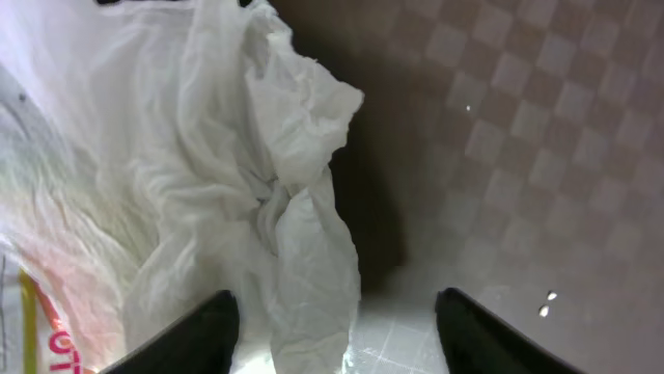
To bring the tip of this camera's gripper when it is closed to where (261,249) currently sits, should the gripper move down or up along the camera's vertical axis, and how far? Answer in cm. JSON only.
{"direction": "up", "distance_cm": 1.7}

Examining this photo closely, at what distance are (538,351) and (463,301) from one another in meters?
0.02

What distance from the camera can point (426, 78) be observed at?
0.11 meters

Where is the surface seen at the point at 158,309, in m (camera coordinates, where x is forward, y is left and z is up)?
(0.085, 0.045, -0.031)

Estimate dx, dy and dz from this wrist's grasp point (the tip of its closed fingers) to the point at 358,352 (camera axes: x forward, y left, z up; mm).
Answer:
(20, -9, -23)

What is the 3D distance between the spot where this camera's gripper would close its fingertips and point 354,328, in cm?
2.5

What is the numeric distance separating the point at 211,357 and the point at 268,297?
2.0 cm

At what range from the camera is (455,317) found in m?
0.08

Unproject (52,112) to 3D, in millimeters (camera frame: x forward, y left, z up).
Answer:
(84, 71, 19)

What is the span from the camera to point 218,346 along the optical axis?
80 mm

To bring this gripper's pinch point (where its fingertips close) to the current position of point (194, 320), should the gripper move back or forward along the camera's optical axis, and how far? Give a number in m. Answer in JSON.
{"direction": "back", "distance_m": 0.022}

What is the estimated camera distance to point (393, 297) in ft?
0.38

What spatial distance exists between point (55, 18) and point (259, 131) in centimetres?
5.7

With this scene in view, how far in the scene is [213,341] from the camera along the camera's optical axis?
0.08m

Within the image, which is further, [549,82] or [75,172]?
[549,82]

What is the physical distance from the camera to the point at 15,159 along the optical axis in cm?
8.4

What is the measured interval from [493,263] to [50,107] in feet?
0.46

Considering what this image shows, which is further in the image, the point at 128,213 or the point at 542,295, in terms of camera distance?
the point at 542,295

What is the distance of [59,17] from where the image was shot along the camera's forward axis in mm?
83

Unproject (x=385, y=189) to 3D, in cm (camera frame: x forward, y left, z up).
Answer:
(11.4, -1.7, 0.0)

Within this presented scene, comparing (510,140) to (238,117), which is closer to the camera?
(238,117)

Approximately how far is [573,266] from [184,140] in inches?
5.31

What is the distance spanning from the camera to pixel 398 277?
0.378 ft

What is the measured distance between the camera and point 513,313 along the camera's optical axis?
0.12m

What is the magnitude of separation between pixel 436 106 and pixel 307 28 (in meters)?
0.05
